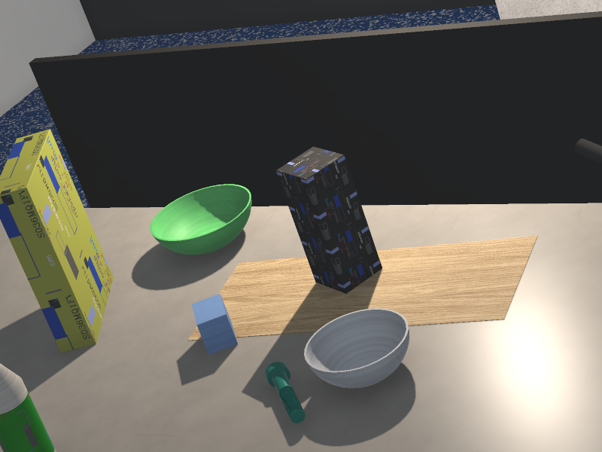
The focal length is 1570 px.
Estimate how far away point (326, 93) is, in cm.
269.5
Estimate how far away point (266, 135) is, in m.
2.818
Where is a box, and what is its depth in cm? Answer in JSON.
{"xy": [329, 219], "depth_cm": 218.6}
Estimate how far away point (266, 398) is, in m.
2.061
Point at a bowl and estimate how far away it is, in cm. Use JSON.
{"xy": [203, 219], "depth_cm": 255.7}
